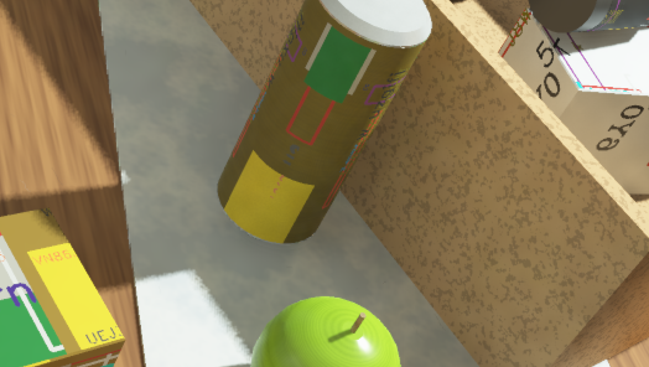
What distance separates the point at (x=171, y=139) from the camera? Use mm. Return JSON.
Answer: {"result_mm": 582}
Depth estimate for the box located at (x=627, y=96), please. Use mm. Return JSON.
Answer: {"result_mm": 619}
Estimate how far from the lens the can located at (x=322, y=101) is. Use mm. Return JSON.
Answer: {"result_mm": 495}
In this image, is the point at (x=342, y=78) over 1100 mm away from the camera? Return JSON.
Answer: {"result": false}
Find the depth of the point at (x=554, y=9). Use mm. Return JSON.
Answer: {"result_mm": 610}
